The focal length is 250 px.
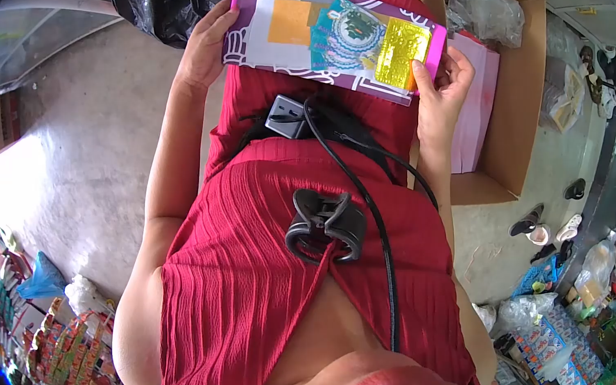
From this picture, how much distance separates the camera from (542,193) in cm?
88.1

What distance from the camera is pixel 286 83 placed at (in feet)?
1.11

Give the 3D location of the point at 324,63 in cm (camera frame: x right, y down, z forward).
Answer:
(1.8, -16.8, 30.0)

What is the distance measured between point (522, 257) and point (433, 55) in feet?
5.09

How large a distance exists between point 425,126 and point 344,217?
8.48 inches

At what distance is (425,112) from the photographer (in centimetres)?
28.8

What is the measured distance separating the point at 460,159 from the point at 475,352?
2.597 feet

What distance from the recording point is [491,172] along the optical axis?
2.363 ft

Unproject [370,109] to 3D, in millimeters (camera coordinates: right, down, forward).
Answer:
(88, -120, 341)

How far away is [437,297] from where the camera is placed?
174 millimetres

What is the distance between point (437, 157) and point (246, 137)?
0.864 feet

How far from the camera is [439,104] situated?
0.27m

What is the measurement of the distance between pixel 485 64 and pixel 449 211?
2.240ft

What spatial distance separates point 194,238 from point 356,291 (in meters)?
0.13

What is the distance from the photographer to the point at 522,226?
97.5 cm

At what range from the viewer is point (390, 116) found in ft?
1.10

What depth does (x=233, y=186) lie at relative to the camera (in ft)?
0.61

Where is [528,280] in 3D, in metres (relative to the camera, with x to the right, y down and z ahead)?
(1.567, 0.684, 1.226)
